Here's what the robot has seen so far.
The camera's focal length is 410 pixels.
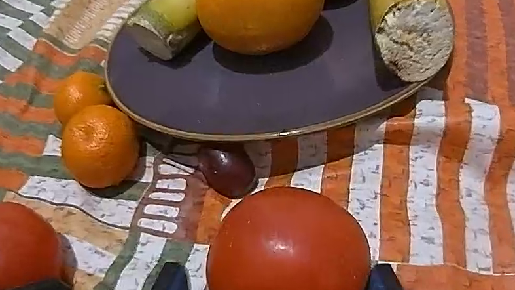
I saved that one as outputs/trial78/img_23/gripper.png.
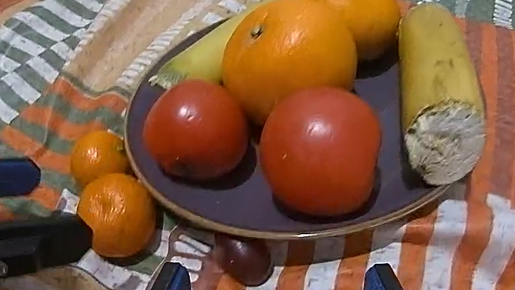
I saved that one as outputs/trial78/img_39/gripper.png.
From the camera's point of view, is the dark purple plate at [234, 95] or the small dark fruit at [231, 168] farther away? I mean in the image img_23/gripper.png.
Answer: The dark purple plate.
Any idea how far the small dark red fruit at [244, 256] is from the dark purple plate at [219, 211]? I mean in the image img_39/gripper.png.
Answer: 0.9 in.
